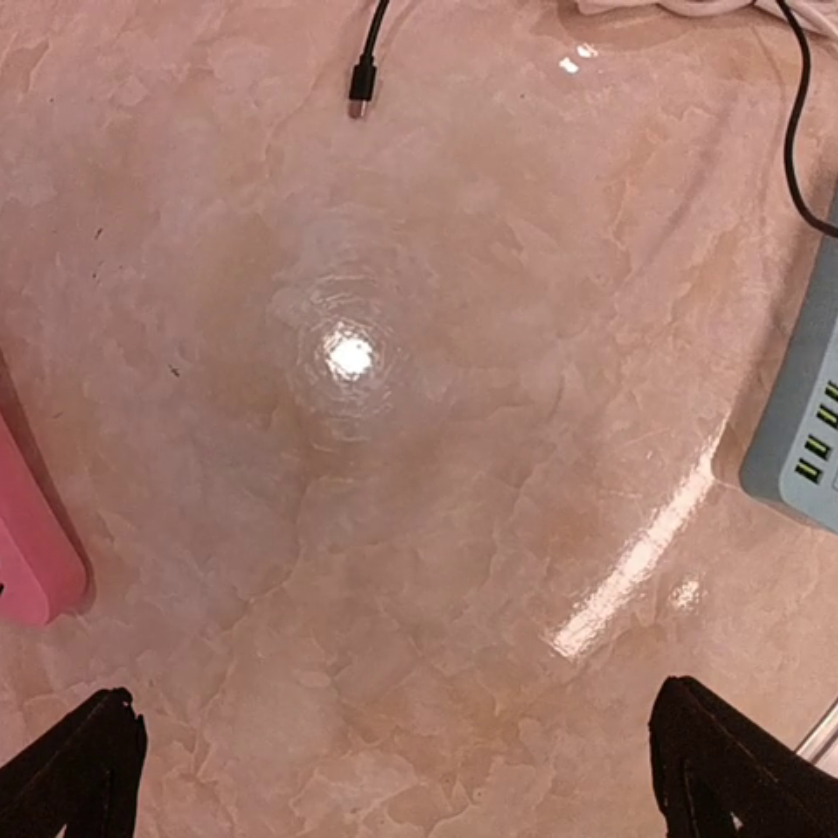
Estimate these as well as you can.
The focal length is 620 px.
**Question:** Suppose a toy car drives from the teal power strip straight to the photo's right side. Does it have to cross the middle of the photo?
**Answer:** no

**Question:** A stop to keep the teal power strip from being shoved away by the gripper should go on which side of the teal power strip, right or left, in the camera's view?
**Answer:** right

